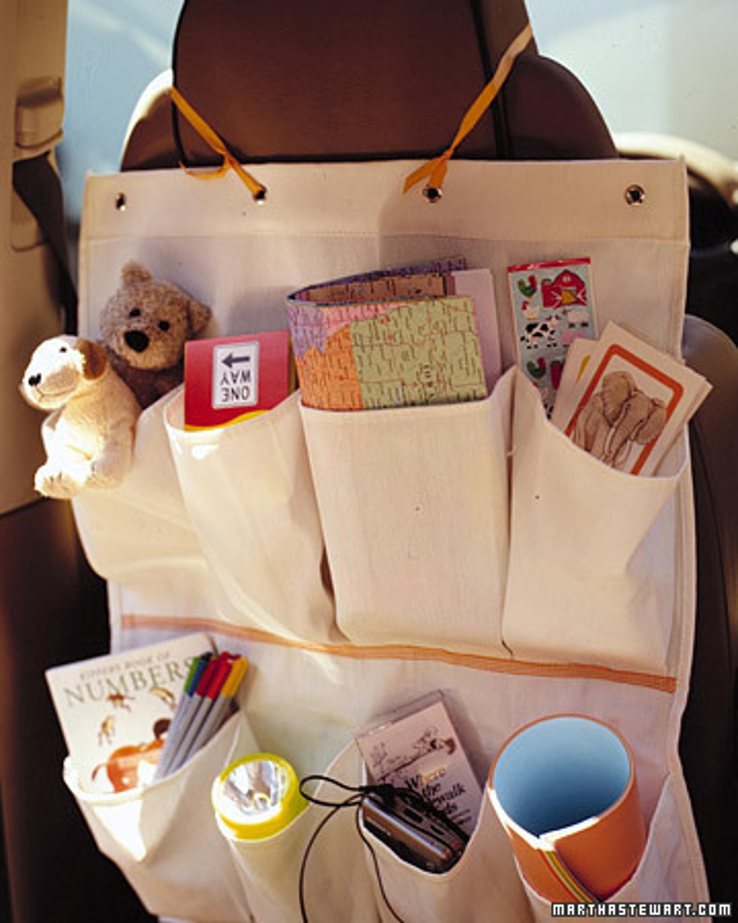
Q: Range to the card with elephant drawing at (x=626, y=400)? Report lengths in feet. Return JSON.
A: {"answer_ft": 3.8}
Q: Range to the book cover at (x=121, y=710)? Report lengths in feet. Return JSON.
A: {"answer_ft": 4.5}
Q: Range to the brown plush bear at (x=150, y=331)? Report lengths in feet. Return JSON.
A: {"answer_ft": 4.2}
Q: Range to the 'one way' sign card at (x=234, y=378)? Report lengths in feet. Return JSON.
A: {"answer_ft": 4.1}
Q: Range to point (x=216, y=220)? Report lengths in feet. Return JSON.
A: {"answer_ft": 4.2}
